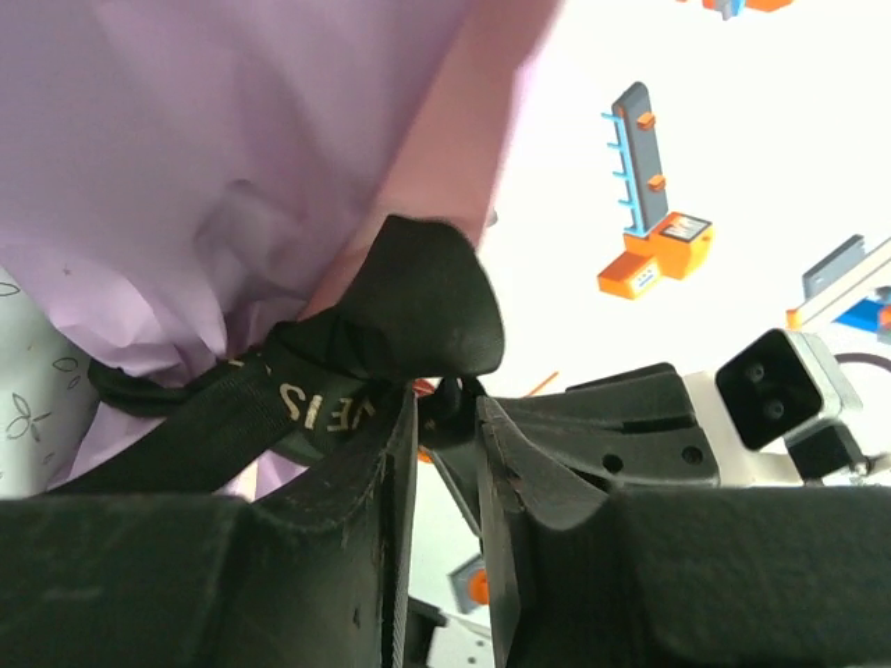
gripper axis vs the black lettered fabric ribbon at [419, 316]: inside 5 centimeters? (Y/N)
Y.
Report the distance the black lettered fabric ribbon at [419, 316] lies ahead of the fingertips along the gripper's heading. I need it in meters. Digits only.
0.009
